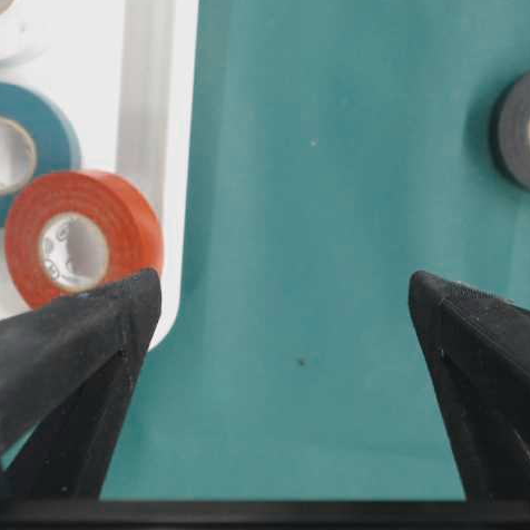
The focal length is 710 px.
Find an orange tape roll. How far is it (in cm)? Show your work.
Pixel: (110, 239)
Edge pixels: (6, 251), (153, 210)
Size in pixels = √((153 − 6)² + (251 − 210)²) = 153 px
Physical size ≈ 7.3 cm
Depth = focal length × physical size ÷ size in pixels = 710 × 7.3 ÷ 153 = 33.9 cm
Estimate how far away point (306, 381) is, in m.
0.382
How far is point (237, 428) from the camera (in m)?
0.385
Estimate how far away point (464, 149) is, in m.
0.366
